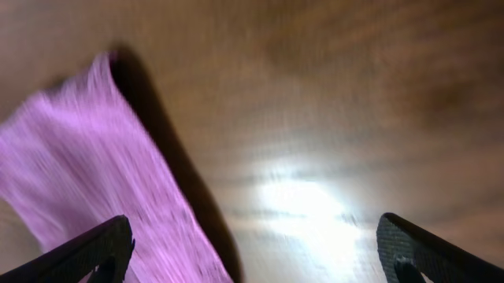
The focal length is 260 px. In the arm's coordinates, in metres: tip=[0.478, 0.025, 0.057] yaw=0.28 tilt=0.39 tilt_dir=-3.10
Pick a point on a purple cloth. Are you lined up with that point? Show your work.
Purple cloth: pixel (84, 170)
Where the gripper would land: (291, 164)
Offset right in the picture ≈ -0.200 m
Offset up in the picture ≈ -0.044 m
Picture right, in the arm's axes = (cos(yaw), sin(yaw)) = (cos(0.28), sin(0.28)) = (0.961, 0.276)
Picture up, in the arm's axes = (-sin(yaw), cos(yaw)) = (-0.276, 0.961)
Move = offset right · picture right + offset up · picture up = -0.200 · (0.961, 0.276) + (-0.044) · (-0.276, 0.961) = (-0.180, -0.097) m
Target = tip + move = (0.478, 0.025) + (-0.180, -0.097) = (0.298, -0.072) m
Distance to move = √((-0.180)² + (-0.097)²) = 0.204 m
Lined up (within 0.02 m)? 0.204 ≥ 0.02, so no
